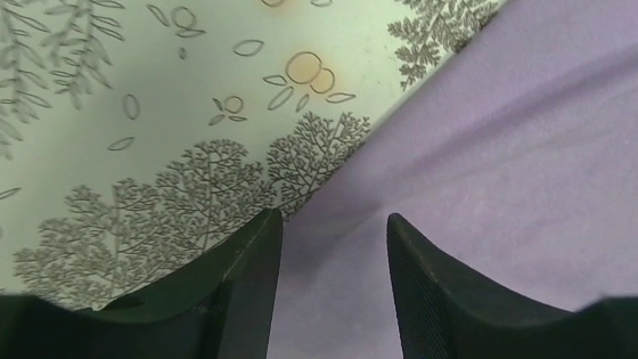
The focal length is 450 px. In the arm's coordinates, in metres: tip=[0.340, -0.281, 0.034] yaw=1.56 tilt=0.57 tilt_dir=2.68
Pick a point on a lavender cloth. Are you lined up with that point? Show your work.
Lavender cloth: pixel (547, 157)
Going straight down, the gripper lands at: (322, 206)
Error right in the image ≈ 0.093 m
Error up in the image ≈ 0.010 m
Image right, in the arm's axes = (cos(yaw), sin(yaw)) = (cos(1.56), sin(1.56)) = (0.011, 1.000)
Image up, in the arm's axes = (-sin(yaw), cos(yaw)) = (-1.000, 0.011)
Move = error right × image right + error up × image up = 0.093 × (0.011, 1.000) + 0.010 × (-1.000, 0.011) = (-0.009, 0.093) m
Target = tip + move = (0.340, -0.281) + (-0.009, 0.093) = (0.331, -0.188) m
Distance to move = √((-0.009)² + 0.093²) = 0.093 m
Lined up (within 0.02 m)? 0.093 ≥ 0.02, so no
